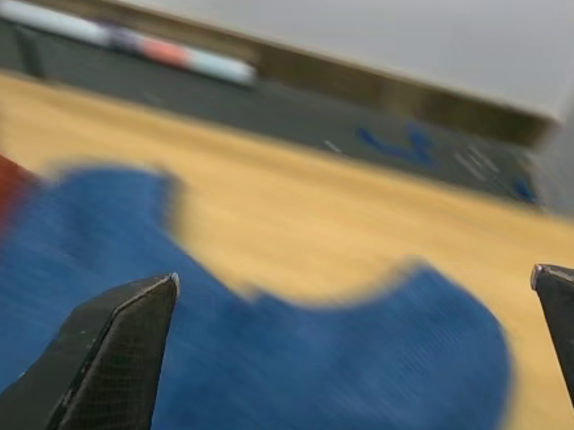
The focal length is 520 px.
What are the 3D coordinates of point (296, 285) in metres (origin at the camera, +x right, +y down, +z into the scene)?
(0.003, 0.023, 0.171)

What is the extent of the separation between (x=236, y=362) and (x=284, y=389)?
17 millimetres

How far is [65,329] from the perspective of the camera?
0.076m

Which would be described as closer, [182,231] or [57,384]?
[57,384]

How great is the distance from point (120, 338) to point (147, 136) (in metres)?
0.140

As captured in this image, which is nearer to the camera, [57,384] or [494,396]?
[57,384]

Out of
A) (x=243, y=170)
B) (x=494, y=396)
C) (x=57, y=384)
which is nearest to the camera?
(x=57, y=384)

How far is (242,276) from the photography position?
172 millimetres

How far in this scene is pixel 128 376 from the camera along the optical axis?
0.260ft

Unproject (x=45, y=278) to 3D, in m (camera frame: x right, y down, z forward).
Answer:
(-0.076, 0.020, 0.166)

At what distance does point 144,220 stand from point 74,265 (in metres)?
0.026

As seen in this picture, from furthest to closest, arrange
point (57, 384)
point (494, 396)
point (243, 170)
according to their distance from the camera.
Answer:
1. point (243, 170)
2. point (494, 396)
3. point (57, 384)

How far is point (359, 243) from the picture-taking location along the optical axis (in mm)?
182

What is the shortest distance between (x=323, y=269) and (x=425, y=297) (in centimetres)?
3.5

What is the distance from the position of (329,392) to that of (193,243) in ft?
0.227

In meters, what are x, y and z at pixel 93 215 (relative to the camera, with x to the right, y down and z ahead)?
(-0.065, 0.000, 0.176)

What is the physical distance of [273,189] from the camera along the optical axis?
194 millimetres

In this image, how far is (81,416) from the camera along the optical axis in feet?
0.211

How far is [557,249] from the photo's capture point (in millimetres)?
183

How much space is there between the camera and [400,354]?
15.2cm

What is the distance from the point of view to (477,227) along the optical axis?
18.7 cm

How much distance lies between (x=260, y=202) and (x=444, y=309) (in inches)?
2.95
